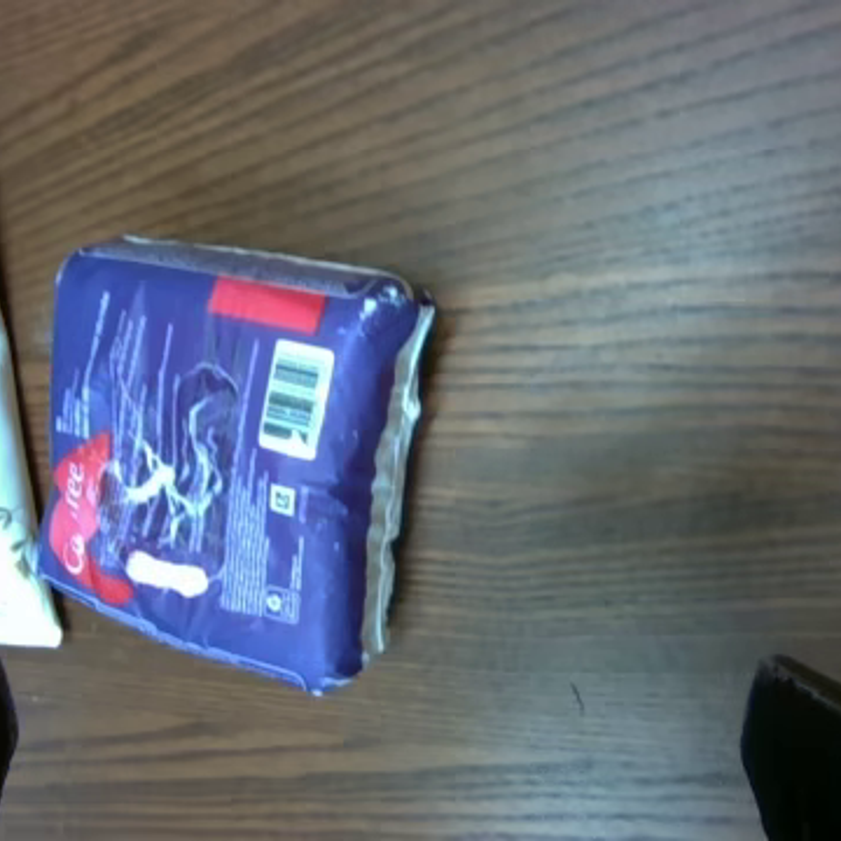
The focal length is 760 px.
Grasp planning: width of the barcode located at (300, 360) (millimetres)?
17 mm

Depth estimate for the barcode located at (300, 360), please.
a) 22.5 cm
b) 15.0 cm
a) 22.5 cm

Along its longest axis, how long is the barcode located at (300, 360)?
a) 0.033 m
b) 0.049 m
a) 0.033 m

